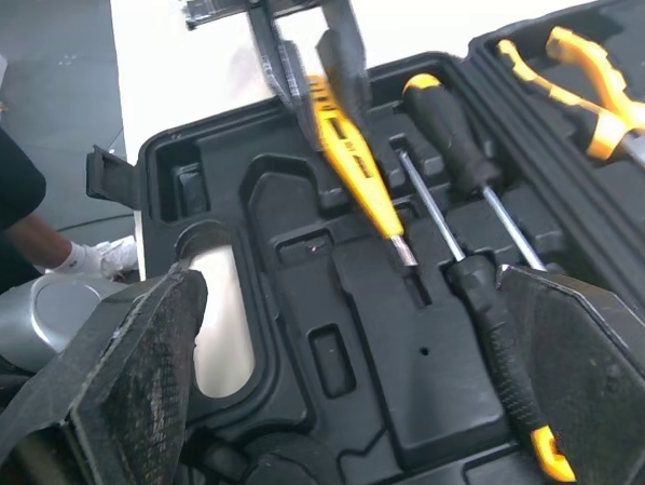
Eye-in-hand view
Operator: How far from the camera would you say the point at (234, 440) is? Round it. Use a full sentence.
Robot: The z-distance from the camera to the point at (234, 440) is 16 cm.
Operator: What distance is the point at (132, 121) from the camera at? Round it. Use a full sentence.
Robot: The point at (132, 121) has a depth from the camera of 30 cm.
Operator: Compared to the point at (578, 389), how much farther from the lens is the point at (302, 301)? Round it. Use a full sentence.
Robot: The point at (302, 301) sits deeper in the scene than the point at (578, 389), by 12 cm.
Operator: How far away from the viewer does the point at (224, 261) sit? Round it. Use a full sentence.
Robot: The point at (224, 261) is at a depth of 22 cm.
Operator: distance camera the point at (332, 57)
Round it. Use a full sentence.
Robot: From where the picture was taken, the point at (332, 57) is about 21 cm away.
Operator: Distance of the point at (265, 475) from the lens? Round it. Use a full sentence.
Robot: The range from the camera to the point at (265, 475) is 15 cm.
